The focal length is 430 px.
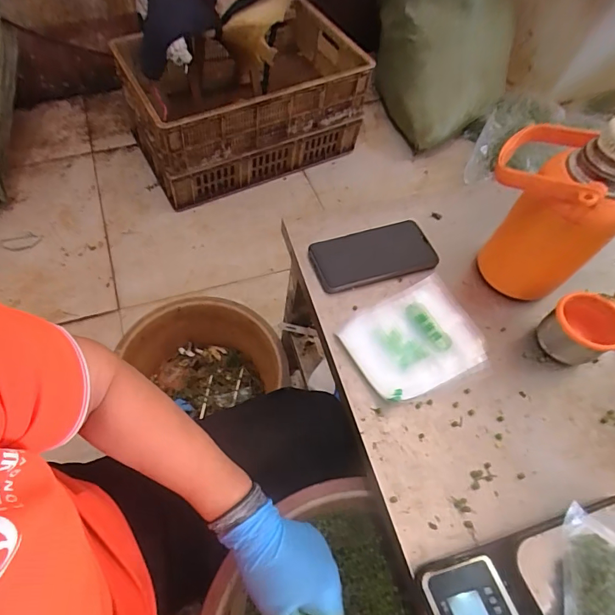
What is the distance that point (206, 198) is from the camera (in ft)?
4.150

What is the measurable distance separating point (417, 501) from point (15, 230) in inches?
49.82

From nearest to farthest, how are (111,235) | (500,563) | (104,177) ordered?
(500,563), (111,235), (104,177)

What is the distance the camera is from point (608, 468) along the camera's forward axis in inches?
18.17

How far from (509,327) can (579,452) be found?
151 mm

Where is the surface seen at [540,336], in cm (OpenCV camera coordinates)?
(26.3, 3.6, 53.2)

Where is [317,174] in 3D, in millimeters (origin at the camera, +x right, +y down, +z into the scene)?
(21, -433, 1447)

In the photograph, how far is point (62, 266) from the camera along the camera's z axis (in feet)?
3.567

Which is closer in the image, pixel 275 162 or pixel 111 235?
pixel 111 235

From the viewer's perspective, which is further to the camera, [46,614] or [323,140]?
[323,140]

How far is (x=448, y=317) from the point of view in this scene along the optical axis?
0.531 m

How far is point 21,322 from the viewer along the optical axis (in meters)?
0.267

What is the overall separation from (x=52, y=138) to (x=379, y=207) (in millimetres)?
1331

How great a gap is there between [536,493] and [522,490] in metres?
0.012

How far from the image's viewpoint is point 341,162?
4.765 feet

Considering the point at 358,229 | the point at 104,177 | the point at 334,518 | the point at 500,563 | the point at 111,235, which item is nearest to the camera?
the point at 500,563

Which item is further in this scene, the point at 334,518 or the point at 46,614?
the point at 334,518

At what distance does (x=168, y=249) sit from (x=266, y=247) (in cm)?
27.5

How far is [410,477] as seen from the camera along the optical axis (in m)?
0.424

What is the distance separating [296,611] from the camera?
341 mm

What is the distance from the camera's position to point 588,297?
508 millimetres

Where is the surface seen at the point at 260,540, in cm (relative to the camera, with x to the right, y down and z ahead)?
(-4.2, 20.0, 35.0)

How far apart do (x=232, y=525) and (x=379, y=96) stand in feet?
5.431
